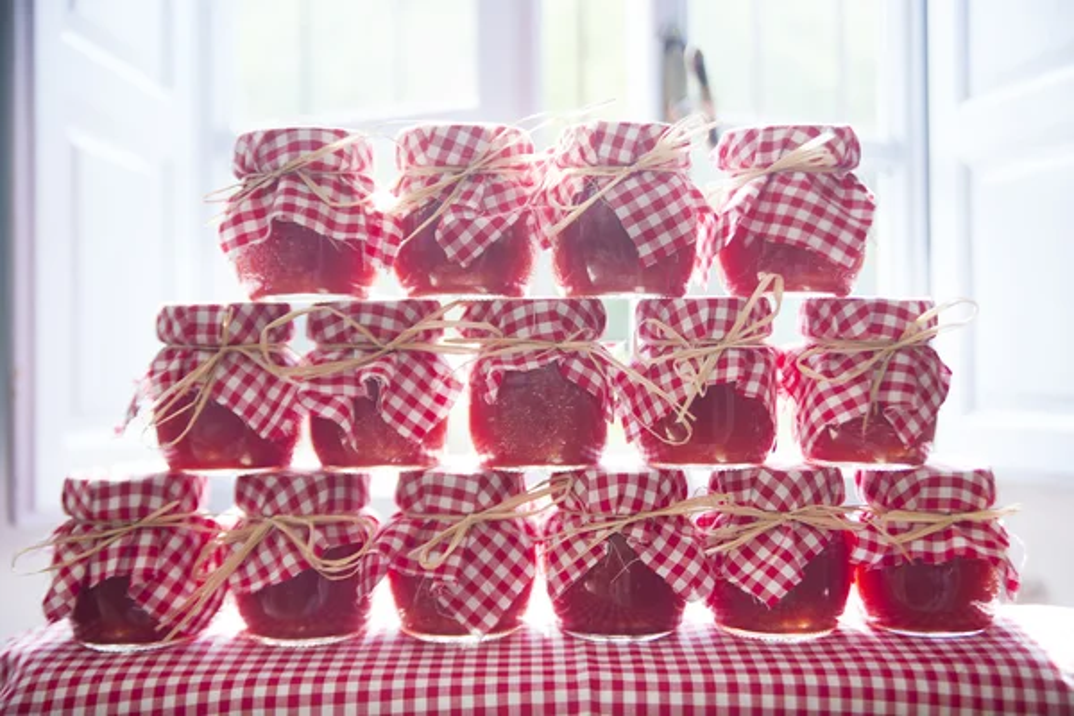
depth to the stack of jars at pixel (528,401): 84.3 cm
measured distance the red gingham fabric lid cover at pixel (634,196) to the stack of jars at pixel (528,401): 12.1 cm
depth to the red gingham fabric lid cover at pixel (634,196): 84.4 cm
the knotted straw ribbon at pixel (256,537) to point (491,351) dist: 15.4 cm
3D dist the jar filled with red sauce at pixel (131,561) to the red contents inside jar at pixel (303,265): 17.6 cm
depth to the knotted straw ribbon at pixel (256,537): 83.0 cm
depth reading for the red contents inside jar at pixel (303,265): 85.4 cm
